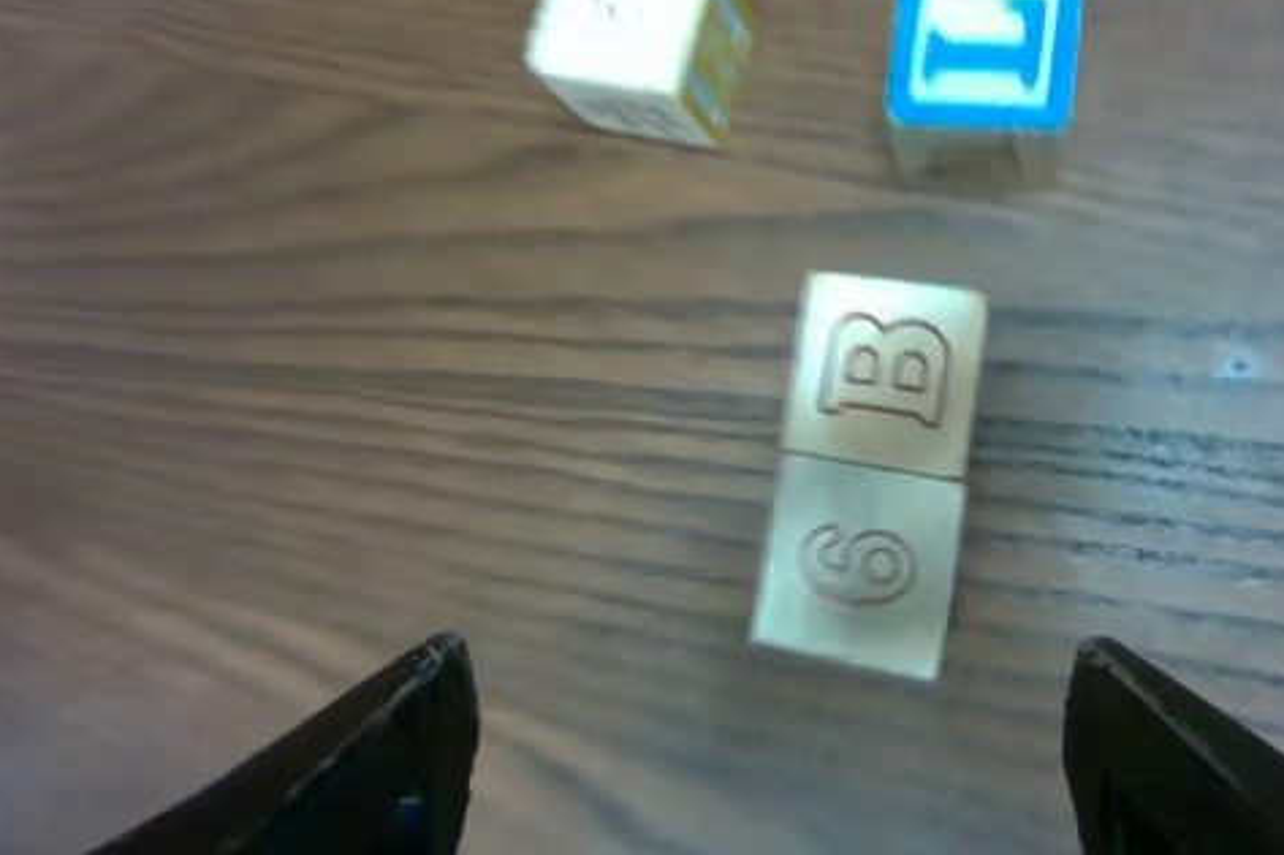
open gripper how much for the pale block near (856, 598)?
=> 2.9 cm
